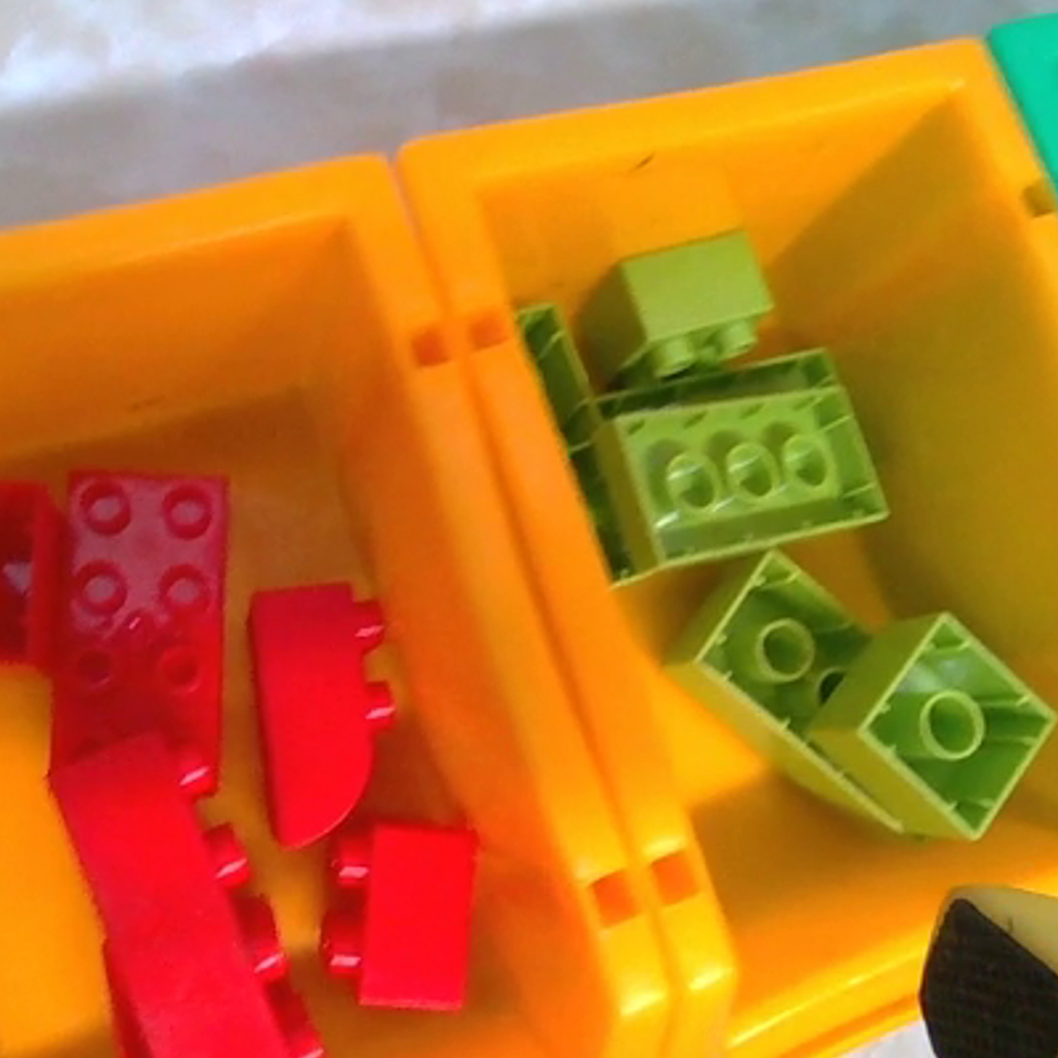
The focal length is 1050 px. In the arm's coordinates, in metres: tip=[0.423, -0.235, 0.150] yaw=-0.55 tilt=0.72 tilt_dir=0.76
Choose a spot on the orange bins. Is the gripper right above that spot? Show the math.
Orange bins: pixel (446, 226)
Going straight down, the gripper lands at: (274, 857)
Gap right in the image ~ 0.016 m
Gap up in the image ~ 0.102 m
Image right, in the arm's axes = (cos(yaw), sin(yaw)) = (cos(-0.55), sin(-0.55)) = (0.853, -0.523)
Image up, in the arm's axes = (-sin(yaw), cos(yaw)) = (0.523, 0.853)
Move = gap right * image right + gap up * image up = 0.016 * (0.853, -0.523) + 0.102 * (0.523, 0.853) = (0.067, 0.079) m
New position = tip + move = (0.423, -0.235) + (0.067, 0.079) = (0.490, -0.156) m
Distance to move = sqrt(0.067**2 + 0.079**2) = 0.104 m
Lined up (within 0.02 m)? 0.104 >= 0.02, so no
